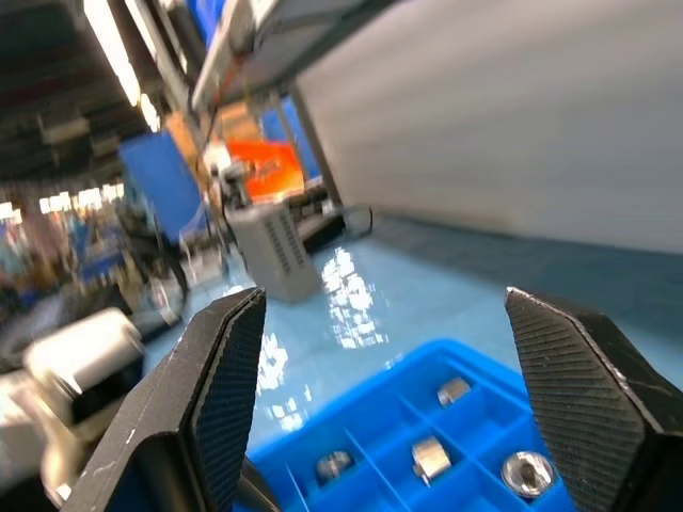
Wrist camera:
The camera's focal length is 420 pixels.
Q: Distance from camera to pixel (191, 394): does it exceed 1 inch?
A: Yes
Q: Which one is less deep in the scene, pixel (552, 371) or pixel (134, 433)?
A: pixel (134, 433)
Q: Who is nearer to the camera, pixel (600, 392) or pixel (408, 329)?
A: pixel (600, 392)
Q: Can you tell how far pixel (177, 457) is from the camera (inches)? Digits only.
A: 2.4
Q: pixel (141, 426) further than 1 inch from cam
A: Yes
